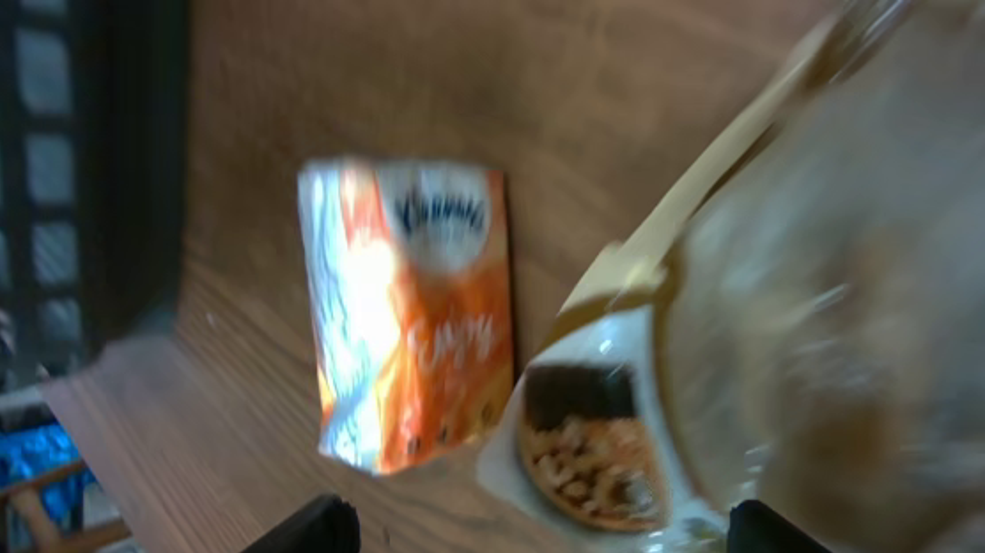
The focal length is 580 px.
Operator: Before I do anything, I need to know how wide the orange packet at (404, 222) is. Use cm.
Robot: Around 5.0 cm.
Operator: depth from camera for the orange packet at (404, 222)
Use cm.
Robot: Around 13.2 cm.
